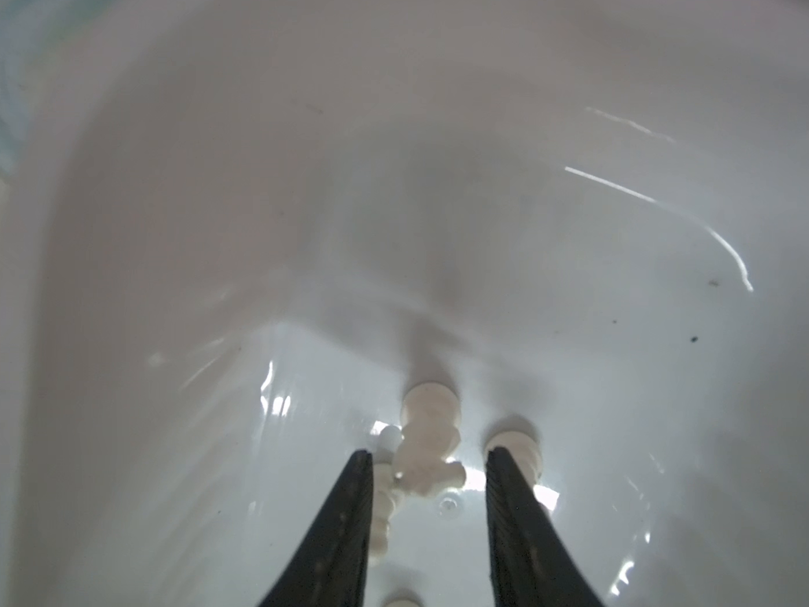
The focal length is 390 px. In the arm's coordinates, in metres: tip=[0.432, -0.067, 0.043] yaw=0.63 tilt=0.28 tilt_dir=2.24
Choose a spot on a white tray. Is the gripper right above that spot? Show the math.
White tray: at (431, 159)
Where the gripper would land: (429, 434)
Gap right in the image ≈ 0.001 m
Gap up in the image ≈ 0.071 m
Image right, in the arm's axes = (cos(yaw), sin(yaw)) = (cos(0.63), sin(0.63)) = (0.808, 0.589)
Image up, in the arm's axes = (-sin(yaw), cos(yaw)) = (-0.589, 0.808)
Move = gap right × image right + gap up × image up = 0.001 × (0.808, 0.589) + 0.071 × (-0.589, 0.808) = (-0.041, 0.058) m
New position = tip + move = (0.432, -0.067) + (-0.041, 0.058) = (0.391, -0.009) m
Length of the move = √((-0.041)² + 0.058²) = 0.071 m
Lined up (within 0.02 m)? 0.071 ≥ 0.02, so no
